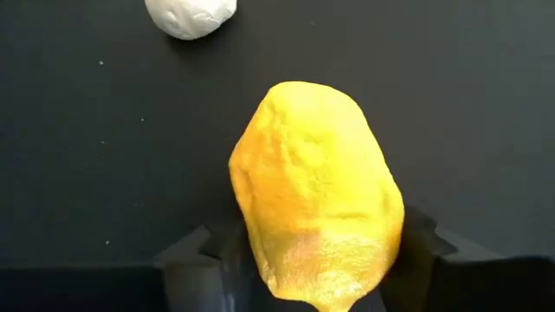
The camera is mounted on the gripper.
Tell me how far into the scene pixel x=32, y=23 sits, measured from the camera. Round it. 0.12 meters
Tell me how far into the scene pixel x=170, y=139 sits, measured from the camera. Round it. 0.12 meters
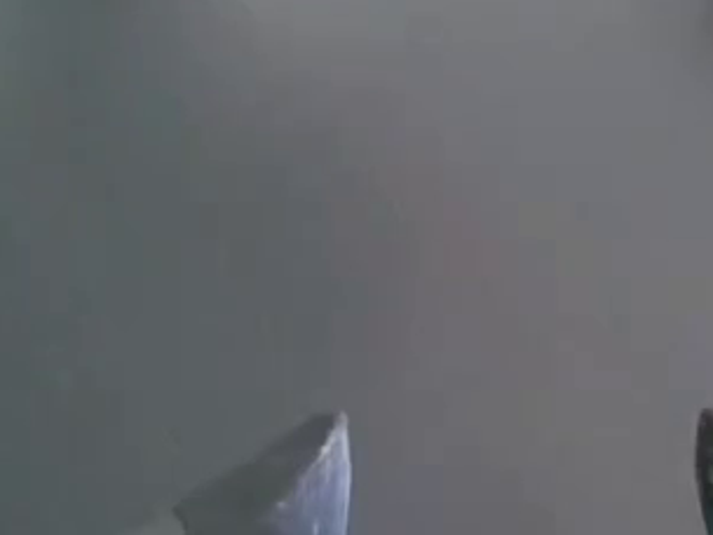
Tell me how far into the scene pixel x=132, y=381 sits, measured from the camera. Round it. 0.32 meters
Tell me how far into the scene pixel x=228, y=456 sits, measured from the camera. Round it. 0.29 meters
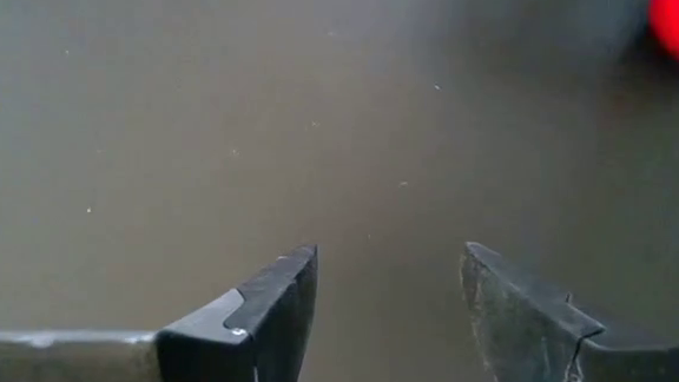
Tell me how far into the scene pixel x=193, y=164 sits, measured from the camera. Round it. 0.19 meters
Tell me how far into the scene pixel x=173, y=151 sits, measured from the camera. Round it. 0.19 meters
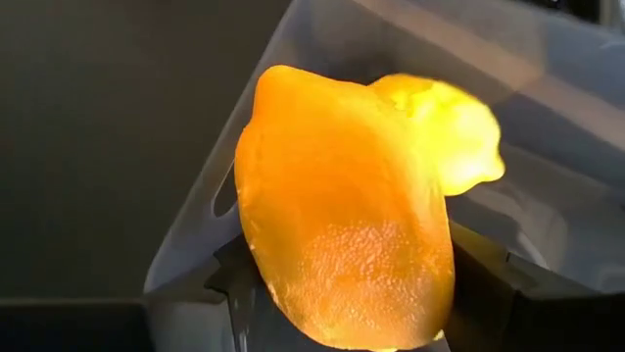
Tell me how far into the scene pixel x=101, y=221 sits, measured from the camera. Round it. 0.20 meters
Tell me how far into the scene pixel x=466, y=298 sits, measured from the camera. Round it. 0.07 meters
